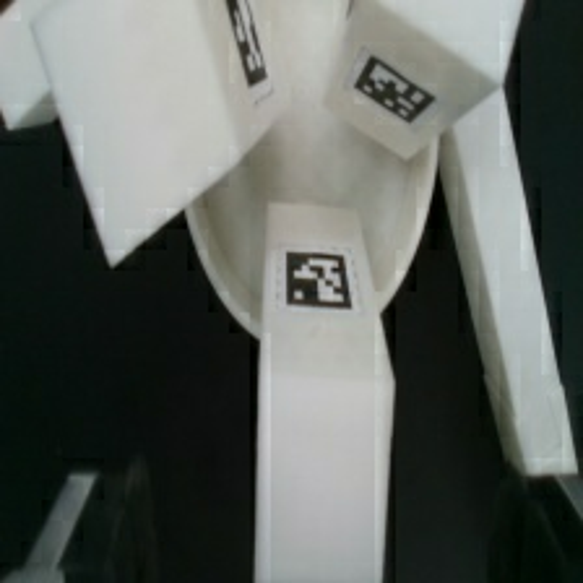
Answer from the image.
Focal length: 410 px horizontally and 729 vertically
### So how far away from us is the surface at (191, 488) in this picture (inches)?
8.3

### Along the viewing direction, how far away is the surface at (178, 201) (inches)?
3.8

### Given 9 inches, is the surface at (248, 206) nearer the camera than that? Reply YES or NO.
YES

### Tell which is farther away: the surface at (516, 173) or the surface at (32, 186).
surface at (32, 186)

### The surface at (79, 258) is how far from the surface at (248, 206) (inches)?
3.2

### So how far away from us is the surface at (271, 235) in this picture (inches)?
5.8

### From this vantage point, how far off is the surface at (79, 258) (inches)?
7.6

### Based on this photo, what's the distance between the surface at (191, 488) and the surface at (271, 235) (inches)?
4.1

